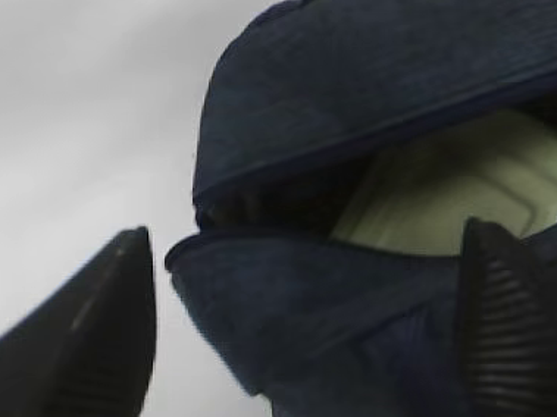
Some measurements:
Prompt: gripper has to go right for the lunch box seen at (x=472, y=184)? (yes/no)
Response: yes

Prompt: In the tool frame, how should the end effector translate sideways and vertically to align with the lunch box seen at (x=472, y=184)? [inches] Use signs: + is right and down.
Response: (2.3, 1.9)

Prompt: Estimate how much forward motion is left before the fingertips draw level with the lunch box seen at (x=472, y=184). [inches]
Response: 4.5

